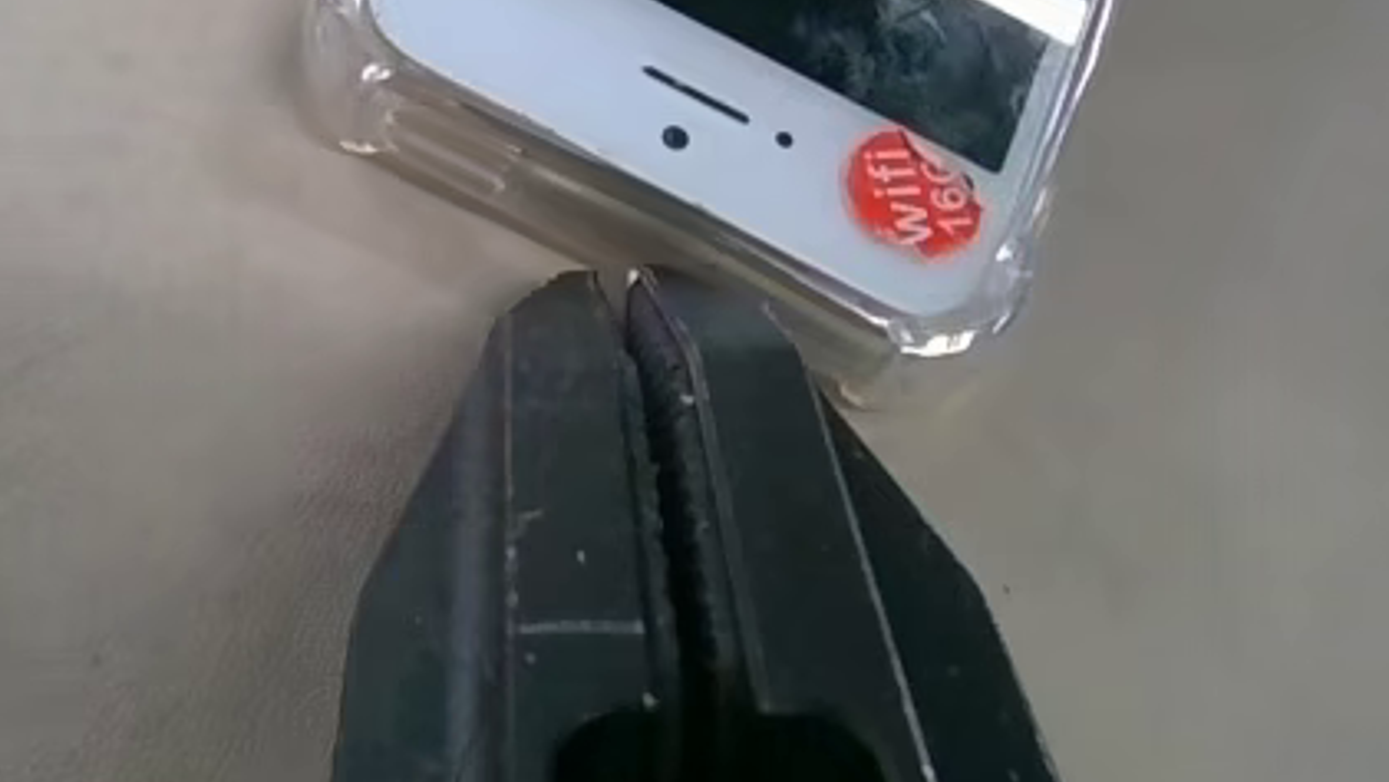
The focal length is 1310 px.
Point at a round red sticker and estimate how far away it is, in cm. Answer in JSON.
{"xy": [912, 199], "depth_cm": 10.7}
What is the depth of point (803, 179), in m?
0.11
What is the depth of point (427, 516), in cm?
6.9
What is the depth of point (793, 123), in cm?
10.8
